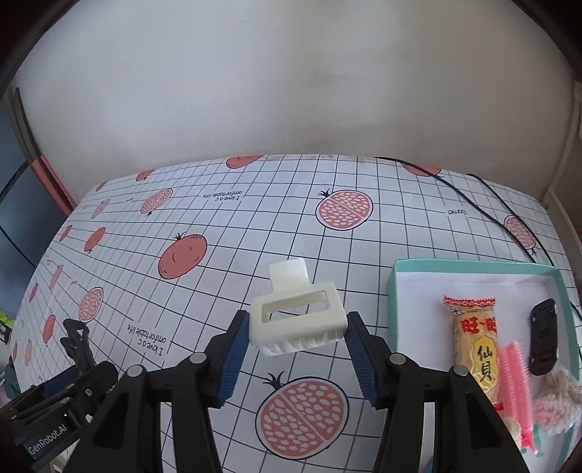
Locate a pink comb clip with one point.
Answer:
(514, 378)

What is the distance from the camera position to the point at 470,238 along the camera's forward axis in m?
0.196

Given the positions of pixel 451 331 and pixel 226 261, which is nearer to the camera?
pixel 451 331

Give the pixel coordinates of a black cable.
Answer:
[474, 205]

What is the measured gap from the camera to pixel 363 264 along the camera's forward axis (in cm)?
20.1

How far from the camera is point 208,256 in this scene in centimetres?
23.6

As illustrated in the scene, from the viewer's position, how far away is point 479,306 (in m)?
0.133

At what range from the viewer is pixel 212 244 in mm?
247

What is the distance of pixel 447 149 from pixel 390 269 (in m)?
0.300

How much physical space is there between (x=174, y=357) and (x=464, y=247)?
0.313 metres

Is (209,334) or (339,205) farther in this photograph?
(339,205)

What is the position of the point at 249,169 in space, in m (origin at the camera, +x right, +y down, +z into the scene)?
(-0.073, -0.139, 0.332)

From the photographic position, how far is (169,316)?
0.648 feet

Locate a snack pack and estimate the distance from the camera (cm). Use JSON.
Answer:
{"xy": [475, 342], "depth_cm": 11.1}

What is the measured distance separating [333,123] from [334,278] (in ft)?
0.976

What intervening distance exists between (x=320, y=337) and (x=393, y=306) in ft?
0.232

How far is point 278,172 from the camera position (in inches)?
12.34

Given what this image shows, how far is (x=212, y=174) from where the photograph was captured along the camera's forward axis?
0.347 m

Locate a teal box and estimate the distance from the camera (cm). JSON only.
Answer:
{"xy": [473, 263], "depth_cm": 15.0}

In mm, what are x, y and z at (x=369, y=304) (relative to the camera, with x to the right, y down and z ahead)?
(62, 40, 177)

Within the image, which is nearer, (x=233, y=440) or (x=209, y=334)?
(x=233, y=440)
